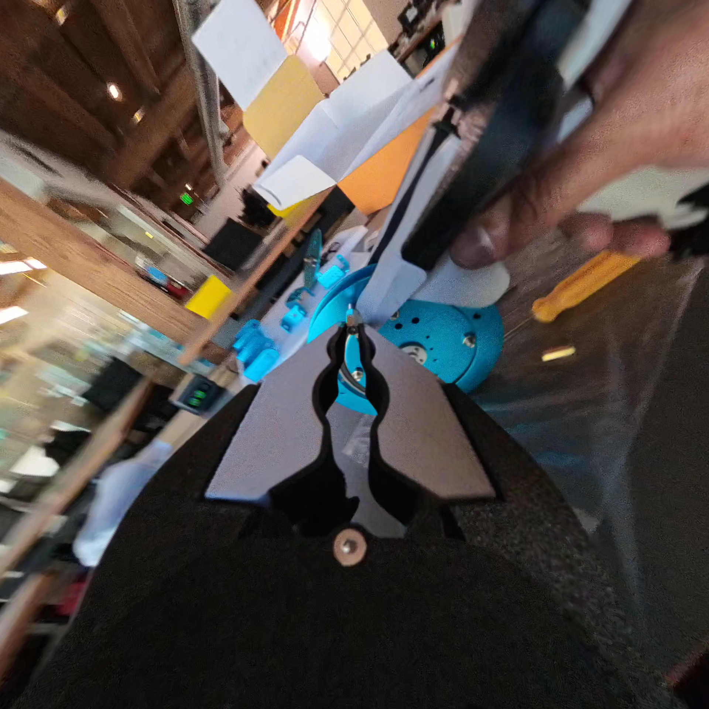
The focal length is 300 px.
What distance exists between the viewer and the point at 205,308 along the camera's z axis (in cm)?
147.6

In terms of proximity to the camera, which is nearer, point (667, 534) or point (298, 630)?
point (298, 630)

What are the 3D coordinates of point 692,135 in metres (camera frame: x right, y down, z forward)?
(0.087, -0.056, 0.076)

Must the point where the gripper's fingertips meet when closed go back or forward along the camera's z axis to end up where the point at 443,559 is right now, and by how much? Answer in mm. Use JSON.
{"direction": "back", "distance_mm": 103}

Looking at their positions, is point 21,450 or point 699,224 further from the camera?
point 21,450

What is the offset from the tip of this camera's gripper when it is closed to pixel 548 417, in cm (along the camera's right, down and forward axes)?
(11.0, 5.0, 1.6)

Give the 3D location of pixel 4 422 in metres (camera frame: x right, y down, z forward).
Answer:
(-4.173, 0.817, 3.548)

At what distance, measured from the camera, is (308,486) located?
0.225 ft

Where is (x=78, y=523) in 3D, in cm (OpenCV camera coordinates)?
(-133.3, 81.9, 143.8)

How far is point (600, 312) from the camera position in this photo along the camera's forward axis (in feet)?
0.591

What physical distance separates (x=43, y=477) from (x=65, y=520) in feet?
11.963

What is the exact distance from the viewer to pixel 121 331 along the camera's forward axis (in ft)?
12.397

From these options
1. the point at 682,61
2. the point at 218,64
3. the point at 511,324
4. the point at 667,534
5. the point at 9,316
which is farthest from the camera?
the point at 9,316

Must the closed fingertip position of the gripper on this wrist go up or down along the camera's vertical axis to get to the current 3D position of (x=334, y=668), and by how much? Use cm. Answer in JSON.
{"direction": "down", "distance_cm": 5.6}

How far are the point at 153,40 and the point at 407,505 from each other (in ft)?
23.131

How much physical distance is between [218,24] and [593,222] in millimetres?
1413

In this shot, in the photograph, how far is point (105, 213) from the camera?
4.340 m

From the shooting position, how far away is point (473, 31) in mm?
109

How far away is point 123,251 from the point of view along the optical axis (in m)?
3.445

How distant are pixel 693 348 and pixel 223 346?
4.777ft

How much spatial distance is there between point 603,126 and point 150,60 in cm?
717.1

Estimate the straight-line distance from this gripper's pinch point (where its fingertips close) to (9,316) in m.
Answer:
5.124

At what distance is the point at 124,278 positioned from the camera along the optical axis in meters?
2.216

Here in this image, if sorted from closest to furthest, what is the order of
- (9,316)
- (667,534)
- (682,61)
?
(682,61), (667,534), (9,316)

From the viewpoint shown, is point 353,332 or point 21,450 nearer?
point 353,332

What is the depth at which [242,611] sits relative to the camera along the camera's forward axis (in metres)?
0.044
